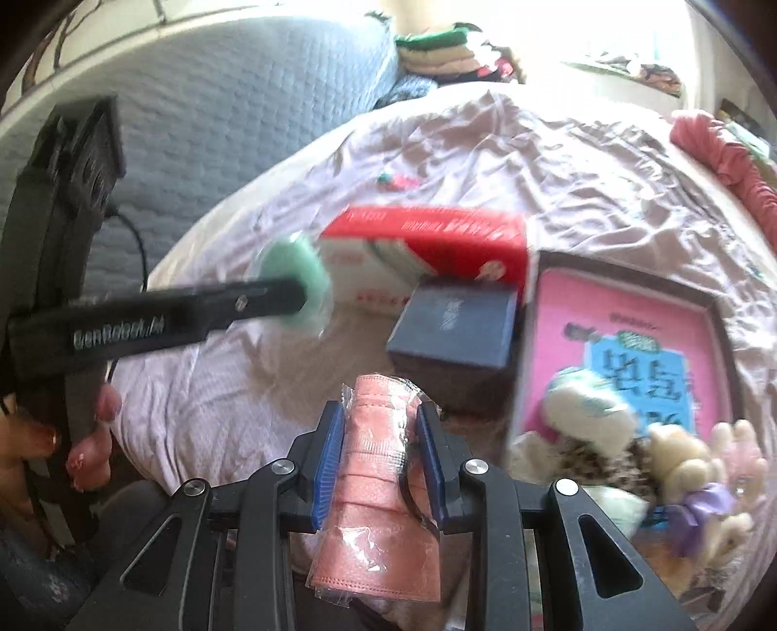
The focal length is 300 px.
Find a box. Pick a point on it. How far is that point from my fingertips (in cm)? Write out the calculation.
Where the fingertips would meet: at (385, 414), depth ≈ 12.9 cm
Box: at (449, 342), depth ≈ 17.7 cm
Ahead = object depth - fingertip depth = 17.7 - 12.9 = 4.8 cm
Right of the fingertips ≈ 3.9 cm
Down from the fingertips ≈ -3.0 cm
Total distance = sqrt(ahead^2 + right^2 + down^2) = sqrt(4.8^2 + 3.9^2 + (-3.0)^2) = 6.9 cm
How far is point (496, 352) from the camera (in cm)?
16.3
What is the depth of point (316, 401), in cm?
23.9
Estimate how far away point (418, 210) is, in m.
0.246
